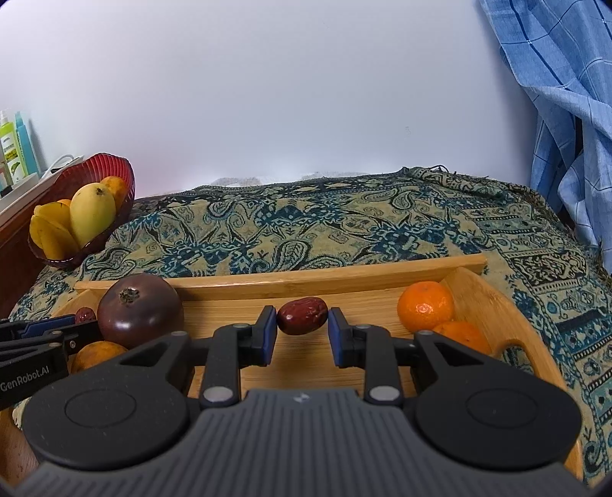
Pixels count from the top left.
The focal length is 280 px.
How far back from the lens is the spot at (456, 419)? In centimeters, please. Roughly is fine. approx. 4 centimeters
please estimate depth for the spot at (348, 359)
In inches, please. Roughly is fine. approx. 4 inches
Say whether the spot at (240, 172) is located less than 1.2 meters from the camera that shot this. yep
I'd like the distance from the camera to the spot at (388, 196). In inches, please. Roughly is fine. approx. 15 inches
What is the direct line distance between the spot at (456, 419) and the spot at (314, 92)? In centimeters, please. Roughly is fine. approx. 50 centimeters
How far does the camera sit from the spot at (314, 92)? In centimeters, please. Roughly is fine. approx. 45 centimeters
